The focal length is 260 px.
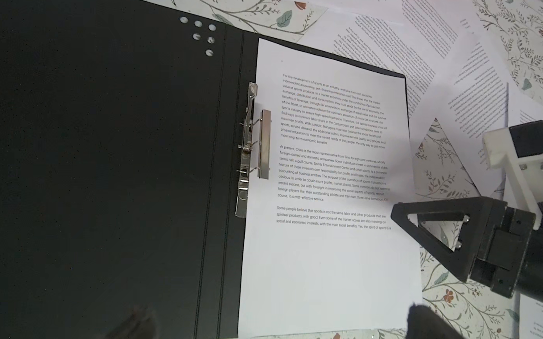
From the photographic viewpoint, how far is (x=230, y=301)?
250 millimetres

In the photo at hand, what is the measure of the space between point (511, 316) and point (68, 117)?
22.27 inches

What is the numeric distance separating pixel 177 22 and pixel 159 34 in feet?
0.08

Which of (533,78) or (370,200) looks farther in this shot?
(533,78)

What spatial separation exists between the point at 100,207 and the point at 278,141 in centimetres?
17.6

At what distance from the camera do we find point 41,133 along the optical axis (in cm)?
23.8

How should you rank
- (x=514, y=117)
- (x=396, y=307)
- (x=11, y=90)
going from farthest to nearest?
(x=514, y=117)
(x=396, y=307)
(x=11, y=90)

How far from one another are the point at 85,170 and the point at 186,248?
10.8 centimetres

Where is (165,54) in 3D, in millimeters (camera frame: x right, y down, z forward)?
(-109, -112, 282)

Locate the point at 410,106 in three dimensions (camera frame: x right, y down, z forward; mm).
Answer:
(198, -84, 361)

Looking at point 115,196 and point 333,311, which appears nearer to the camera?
point 115,196

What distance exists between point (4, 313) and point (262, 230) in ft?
0.67

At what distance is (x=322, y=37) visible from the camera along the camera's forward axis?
0.34m

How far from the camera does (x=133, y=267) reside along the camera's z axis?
23.6 cm

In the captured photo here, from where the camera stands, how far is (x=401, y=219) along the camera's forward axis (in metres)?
0.25

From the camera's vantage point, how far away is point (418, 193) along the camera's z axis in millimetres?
336

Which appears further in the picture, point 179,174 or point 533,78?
point 533,78

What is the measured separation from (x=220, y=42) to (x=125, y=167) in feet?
0.53

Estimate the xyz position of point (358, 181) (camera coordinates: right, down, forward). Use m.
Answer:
(0.105, 0.013, 0.311)

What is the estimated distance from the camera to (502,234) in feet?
0.64

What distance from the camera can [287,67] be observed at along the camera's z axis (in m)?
0.32

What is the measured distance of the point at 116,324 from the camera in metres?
0.22

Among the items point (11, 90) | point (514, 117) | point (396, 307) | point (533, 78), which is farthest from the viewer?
point (533, 78)
